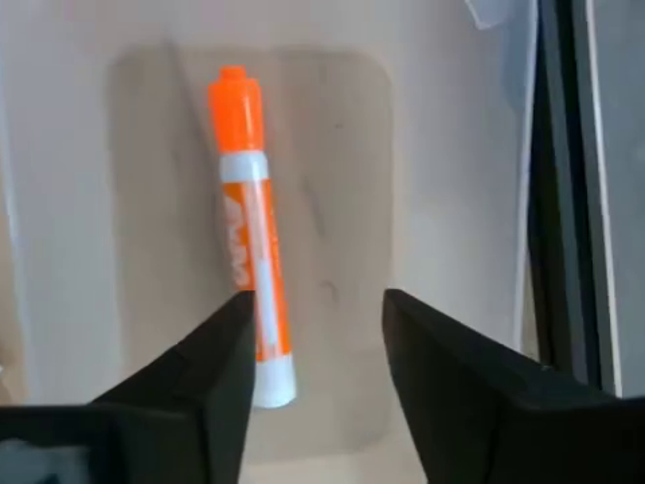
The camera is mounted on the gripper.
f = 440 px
Let me know the depth of the spot at pixel column 453, row 308.
Options: 19.1cm | 11.7cm | 7.1cm

19.1cm

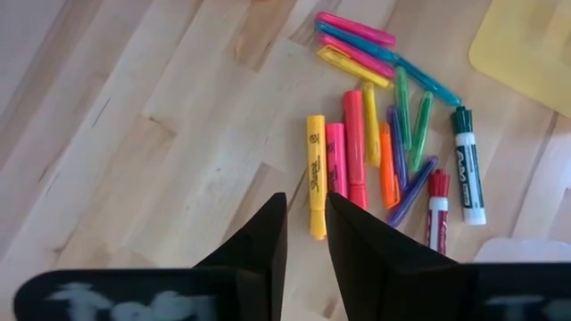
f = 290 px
Let me know the depth of the spot at pixel column 350, row 75.
Options: 16.2cm | 57.5cm | 30.5cm

30.5cm

